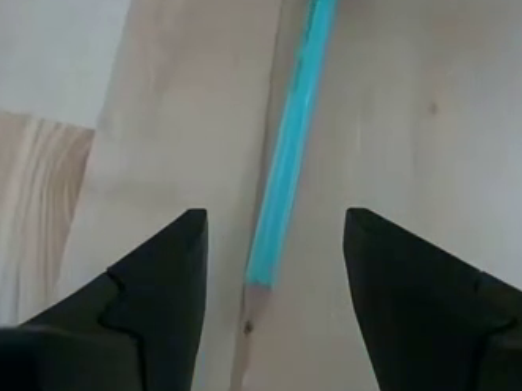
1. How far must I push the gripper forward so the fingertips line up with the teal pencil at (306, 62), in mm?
56mm
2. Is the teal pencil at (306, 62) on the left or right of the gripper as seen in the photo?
right
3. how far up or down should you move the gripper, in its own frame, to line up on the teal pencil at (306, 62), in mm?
up: 26mm
